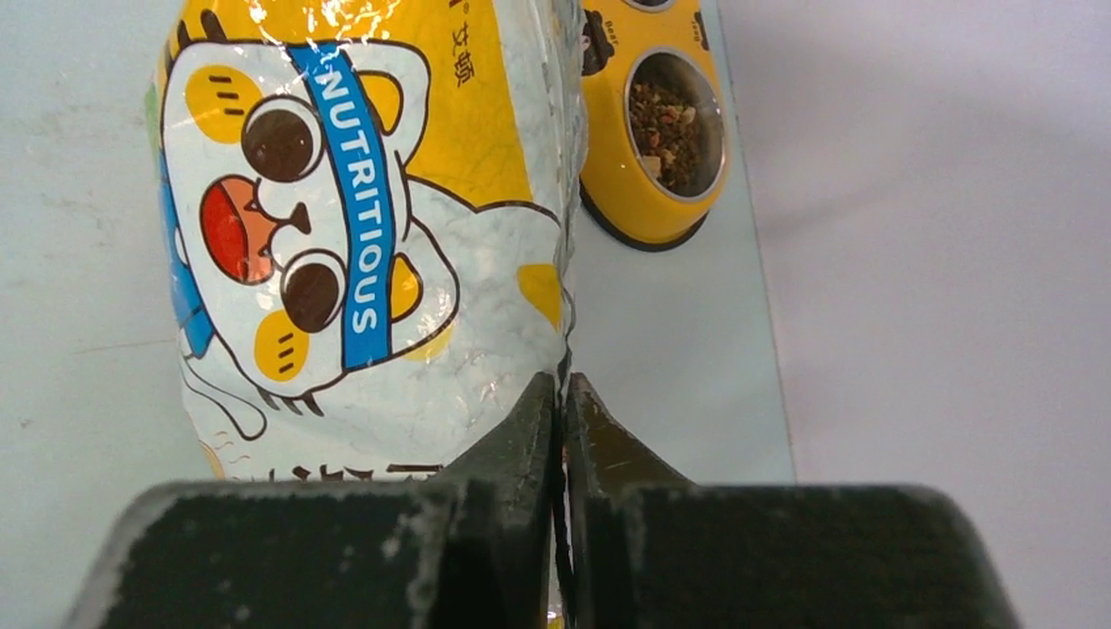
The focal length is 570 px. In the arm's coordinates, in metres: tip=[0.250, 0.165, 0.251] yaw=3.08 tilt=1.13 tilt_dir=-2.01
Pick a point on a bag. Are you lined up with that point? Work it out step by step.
Bag: pixel (368, 127)
Spot straight below the gripper: (311, 381)
Error right in the picture ≈ -0.037 m, after correcting for the viewing angle (in raw pixels, the point is right of the landing spot)
Error up in the picture ≈ 0.076 m
Picture right, in the arm's axes = (cos(yaw), sin(yaw)) = (cos(3.08), sin(3.08)) = (-0.998, 0.062)
Picture up, in the arm's axes = (-sin(yaw), cos(yaw)) = (-0.062, -0.998)
Move = error right * picture right + error up * picture up = -0.037 * (-0.998, 0.062) + 0.076 * (-0.062, -0.998) = (0.032, -0.078) m
New position = tip + move = (0.250, 0.165) + (0.032, -0.078) = (0.282, 0.087) m
Distance to move = sqrt(0.032^2 + (-0.078)^2) = 0.084 m
Lined up (within 0.02 m)? 0.084 >= 0.02, so no
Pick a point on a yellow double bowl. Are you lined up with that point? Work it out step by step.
Yellow double bowl: pixel (646, 33)
Spot straight below the gripper: (311, 381)
Error right in the picture ≈ 0.249 m
Error up in the picture ≈ 0.297 m
Picture right, in the arm's axes = (cos(yaw), sin(yaw)) = (cos(3.08), sin(3.08)) = (-0.998, 0.062)
Picture up, in the arm's axes = (-sin(yaw), cos(yaw)) = (-0.062, -0.998)
Move = error right * picture right + error up * picture up = 0.249 * (-0.998, 0.062) + 0.297 * (-0.062, -0.998) = (-0.267, -0.281) m
New position = tip + move = (0.250, 0.165) + (-0.267, -0.281) = (-0.017, -0.116) m
Distance to move = sqrt((-0.267)^2 + (-0.281)^2) = 0.388 m
Lined up (within 0.02 m)? 0.388 >= 0.02, so no
